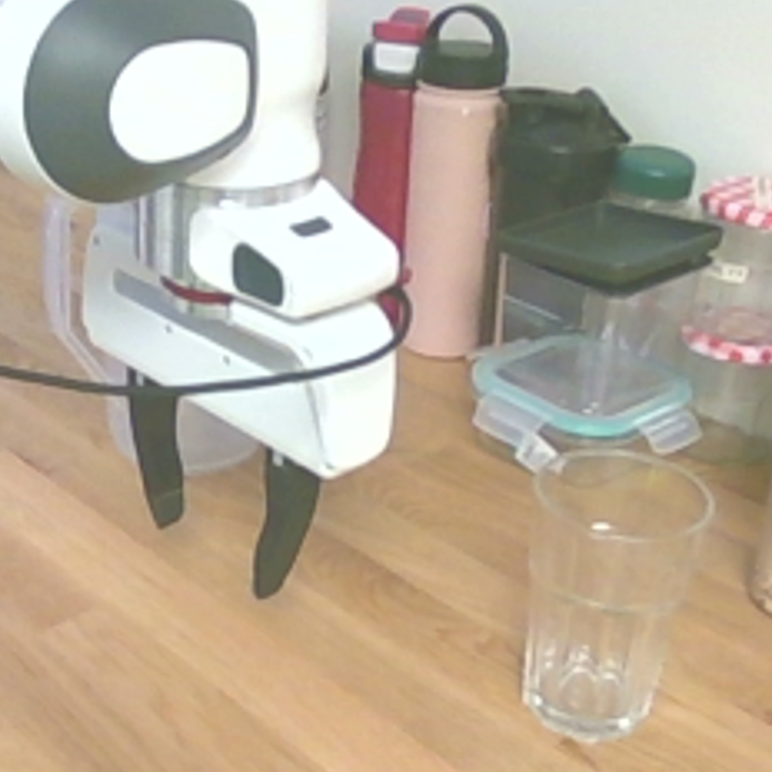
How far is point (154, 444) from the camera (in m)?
0.70
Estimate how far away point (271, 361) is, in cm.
59.6
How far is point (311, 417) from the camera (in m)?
0.58
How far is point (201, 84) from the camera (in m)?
0.49
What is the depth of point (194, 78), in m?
0.49
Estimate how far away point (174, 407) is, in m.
0.70
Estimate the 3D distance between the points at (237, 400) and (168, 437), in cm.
9.2
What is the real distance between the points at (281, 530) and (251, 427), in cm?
5.8
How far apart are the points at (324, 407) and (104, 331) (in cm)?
17.3
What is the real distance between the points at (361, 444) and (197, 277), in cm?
10.4
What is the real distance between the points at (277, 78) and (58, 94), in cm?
11.4
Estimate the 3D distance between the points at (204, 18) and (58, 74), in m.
0.06
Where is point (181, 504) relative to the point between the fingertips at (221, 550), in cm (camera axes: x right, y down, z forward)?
-2.3, -2.5, 2.4
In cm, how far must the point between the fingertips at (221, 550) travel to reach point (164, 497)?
4.4
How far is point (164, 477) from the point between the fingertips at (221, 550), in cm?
5.1
